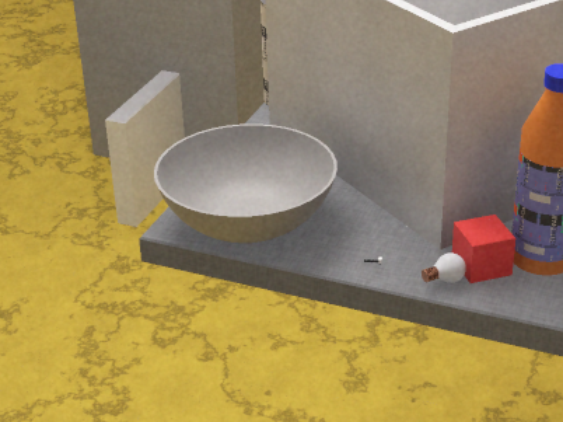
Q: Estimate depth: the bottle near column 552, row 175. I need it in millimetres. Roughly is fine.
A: 944
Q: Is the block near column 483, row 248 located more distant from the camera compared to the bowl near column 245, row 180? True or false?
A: false
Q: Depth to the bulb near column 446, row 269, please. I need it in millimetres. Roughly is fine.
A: 979
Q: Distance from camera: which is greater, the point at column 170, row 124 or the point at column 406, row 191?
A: point at column 170, row 124
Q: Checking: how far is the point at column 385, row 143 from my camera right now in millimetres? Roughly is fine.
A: 1060
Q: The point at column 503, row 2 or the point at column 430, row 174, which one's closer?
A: point at column 430, row 174
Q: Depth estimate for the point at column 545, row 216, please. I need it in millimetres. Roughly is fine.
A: 967
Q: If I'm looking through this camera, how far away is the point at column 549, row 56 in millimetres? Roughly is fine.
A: 1002
